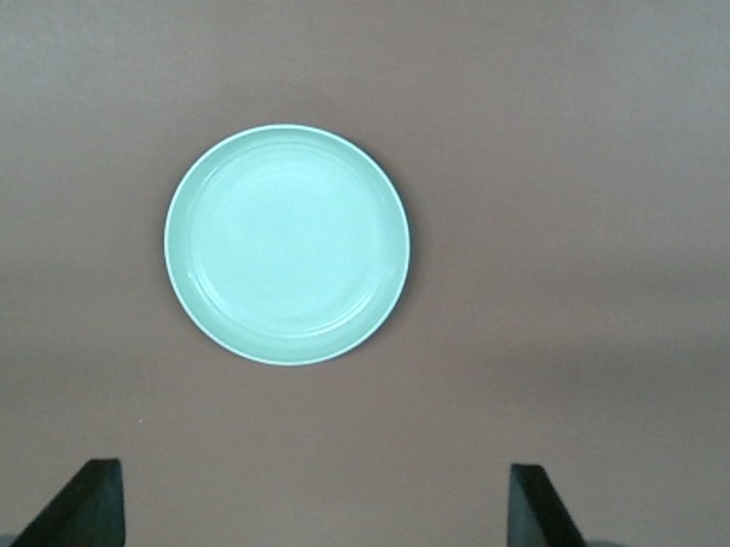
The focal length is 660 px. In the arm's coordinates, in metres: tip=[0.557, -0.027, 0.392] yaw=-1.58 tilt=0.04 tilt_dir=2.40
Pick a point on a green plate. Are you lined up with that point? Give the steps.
Green plate: pixel (287, 246)
Going straight down, the gripper lands at: (360, 242)
Error right in the image ≈ -0.062 m
Error up in the image ≈ -0.003 m
Image right, in the arm's axes = (cos(yaw), sin(yaw)) = (cos(-1.58), sin(-1.58)) = (-0.009, -1.000)
Image up, in the arm's axes = (-sin(yaw), cos(yaw)) = (1.000, -0.009)
Move = error right · image right + error up · image up = -0.062 · (-0.009, -1.000) + (-0.003) · (1.000, -0.009) = (-0.002, 0.062) m
Goal = tip + move = (0.557, -0.027) + (-0.002, 0.062) = (0.555, 0.035) m
Length of the move = √((-0.002)² + 0.062²) = 0.062 m
Lined up (within 0.02 m)? 0.062 ≥ 0.02, so no
